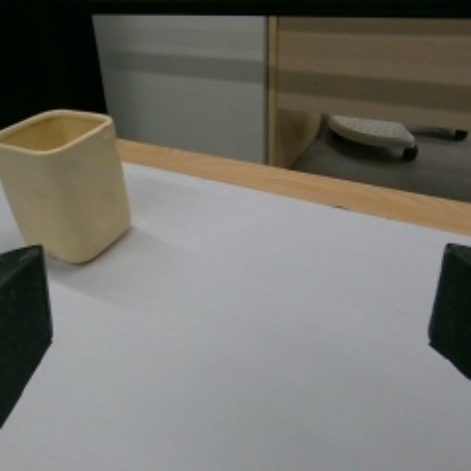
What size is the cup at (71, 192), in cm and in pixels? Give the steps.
Physical size ≈ 13.3 cm
Opposite edges: (43, 115), (94, 255)
Apparent size = √((94 - 43)² + (255 - 115)²) = 149 px
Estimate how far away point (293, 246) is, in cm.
36.8
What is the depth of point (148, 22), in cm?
150.1
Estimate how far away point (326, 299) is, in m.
0.313
